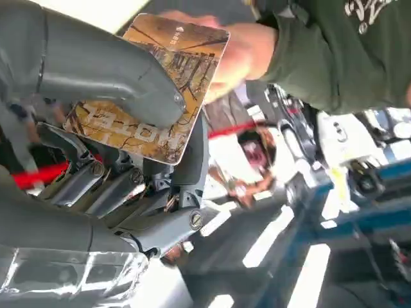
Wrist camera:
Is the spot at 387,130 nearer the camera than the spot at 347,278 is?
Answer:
yes
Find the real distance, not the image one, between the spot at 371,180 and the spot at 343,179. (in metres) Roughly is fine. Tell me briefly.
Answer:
Around 0.2m.
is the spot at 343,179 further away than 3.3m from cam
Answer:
no
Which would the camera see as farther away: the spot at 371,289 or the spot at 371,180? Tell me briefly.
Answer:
It's the spot at 371,289.
